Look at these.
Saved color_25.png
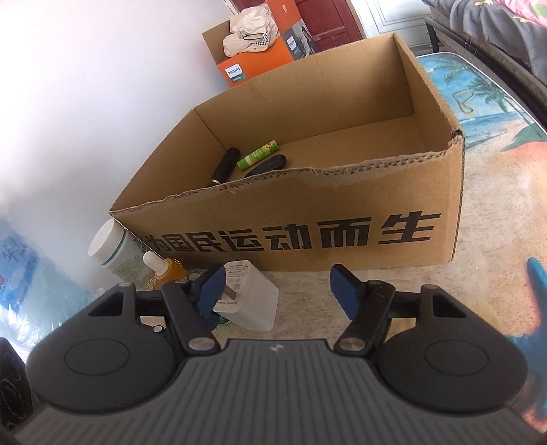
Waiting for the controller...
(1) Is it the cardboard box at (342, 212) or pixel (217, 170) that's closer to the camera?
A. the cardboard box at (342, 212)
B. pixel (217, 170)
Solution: A
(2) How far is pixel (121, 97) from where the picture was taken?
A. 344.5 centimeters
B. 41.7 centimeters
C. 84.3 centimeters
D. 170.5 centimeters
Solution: C
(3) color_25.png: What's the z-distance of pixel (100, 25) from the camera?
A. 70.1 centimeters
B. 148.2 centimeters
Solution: A
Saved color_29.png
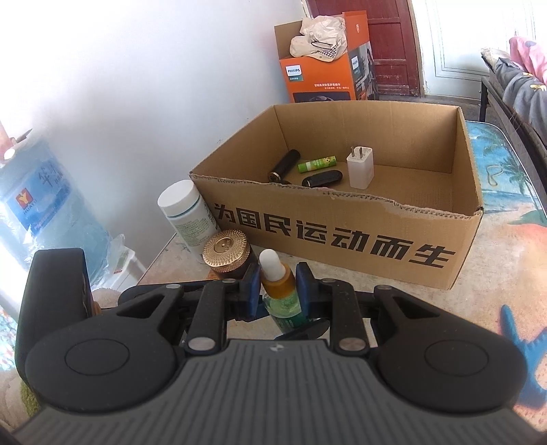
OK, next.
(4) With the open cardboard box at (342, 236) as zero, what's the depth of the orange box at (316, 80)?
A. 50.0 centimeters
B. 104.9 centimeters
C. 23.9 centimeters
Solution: B
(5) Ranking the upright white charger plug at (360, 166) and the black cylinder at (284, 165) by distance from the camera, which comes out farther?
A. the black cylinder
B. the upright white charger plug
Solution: A
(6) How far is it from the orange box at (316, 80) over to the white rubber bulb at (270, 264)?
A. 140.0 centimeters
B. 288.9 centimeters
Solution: A
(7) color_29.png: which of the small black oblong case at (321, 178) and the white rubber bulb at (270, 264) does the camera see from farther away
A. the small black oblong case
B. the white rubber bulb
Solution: A
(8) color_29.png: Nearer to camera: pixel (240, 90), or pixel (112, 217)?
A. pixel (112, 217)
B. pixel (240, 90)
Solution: A
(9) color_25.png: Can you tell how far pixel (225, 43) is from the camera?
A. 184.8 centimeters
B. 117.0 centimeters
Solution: B
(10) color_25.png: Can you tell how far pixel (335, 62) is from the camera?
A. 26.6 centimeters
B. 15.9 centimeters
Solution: A
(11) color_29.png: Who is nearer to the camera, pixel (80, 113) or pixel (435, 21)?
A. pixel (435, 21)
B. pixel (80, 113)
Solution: B
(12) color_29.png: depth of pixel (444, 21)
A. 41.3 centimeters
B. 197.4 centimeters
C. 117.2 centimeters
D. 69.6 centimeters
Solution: C
